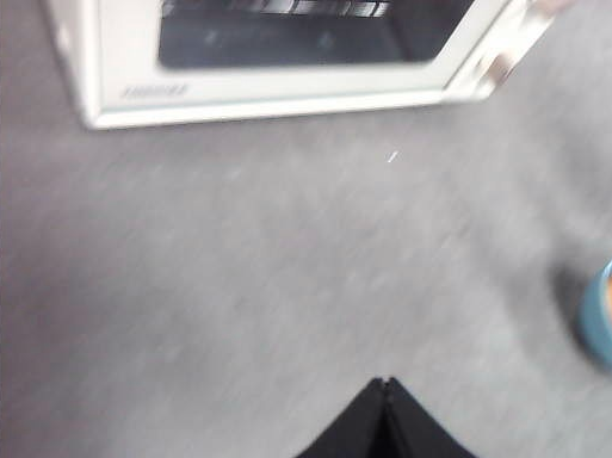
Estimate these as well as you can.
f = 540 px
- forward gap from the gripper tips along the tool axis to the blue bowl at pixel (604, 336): 31.6 centimetres
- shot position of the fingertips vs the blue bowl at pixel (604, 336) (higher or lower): lower
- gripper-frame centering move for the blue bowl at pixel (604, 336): right 18.8 centimetres, down 13.2 centimetres
